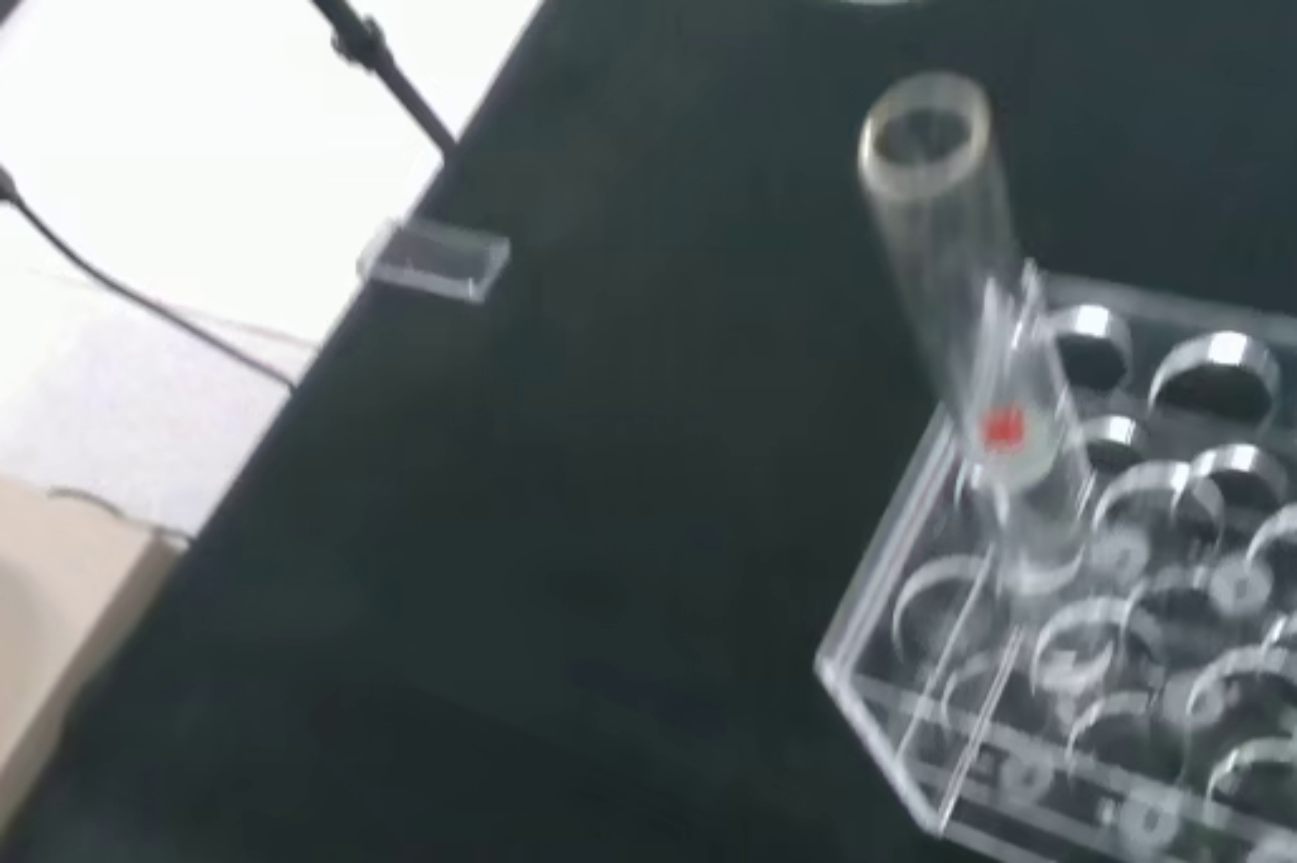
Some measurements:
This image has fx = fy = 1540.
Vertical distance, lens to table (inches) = 11
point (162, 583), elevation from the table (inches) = 0
